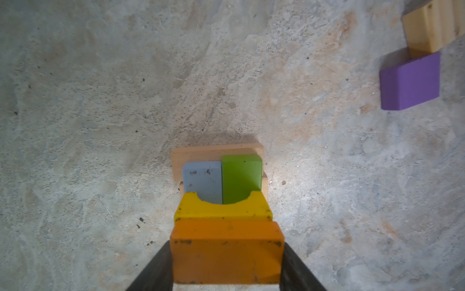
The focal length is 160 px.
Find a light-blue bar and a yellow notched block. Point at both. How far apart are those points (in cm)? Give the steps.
Light-blue bar: pixel (201, 181), depth ≈ 11.9 cm
Yellow notched block: pixel (224, 209), depth ≈ 10.0 cm
Difference in the image plane ≈ 2.1 cm
Depth difference = 11.9 - 10.0 = 1.9 cm
Total distance = √(difference in the image plane² + depth difference²) = √(2.1² + 1.9²) = 2.8 cm
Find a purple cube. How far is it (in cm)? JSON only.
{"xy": [410, 80], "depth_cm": 11.7}
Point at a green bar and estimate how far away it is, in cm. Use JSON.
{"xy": [241, 176], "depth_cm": 11.9}
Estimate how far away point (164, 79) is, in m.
0.129
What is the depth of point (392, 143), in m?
0.144
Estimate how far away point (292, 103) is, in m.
0.134
